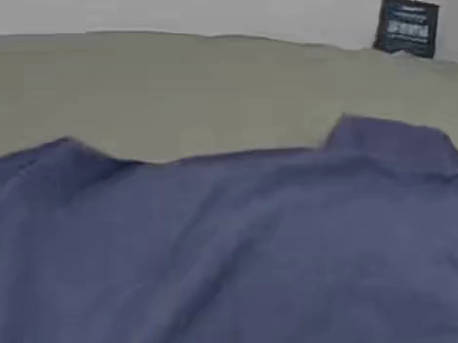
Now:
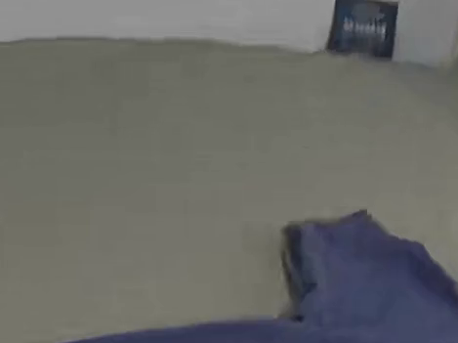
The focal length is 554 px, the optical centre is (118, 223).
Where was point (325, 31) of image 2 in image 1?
[372, 31]
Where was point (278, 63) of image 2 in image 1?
[329, 58]
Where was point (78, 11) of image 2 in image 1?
[138, 7]
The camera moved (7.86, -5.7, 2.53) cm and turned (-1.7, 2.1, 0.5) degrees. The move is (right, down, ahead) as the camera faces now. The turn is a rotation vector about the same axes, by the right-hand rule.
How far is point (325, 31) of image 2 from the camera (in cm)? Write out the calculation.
In image 1: (372, 31)
Lens distortion: too large to triangulate
Depth ~ 116.8 cm
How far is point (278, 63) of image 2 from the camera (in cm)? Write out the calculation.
In image 1: (329, 58)
Lens distortion: too large to triangulate
Depth ~ 100.1 cm
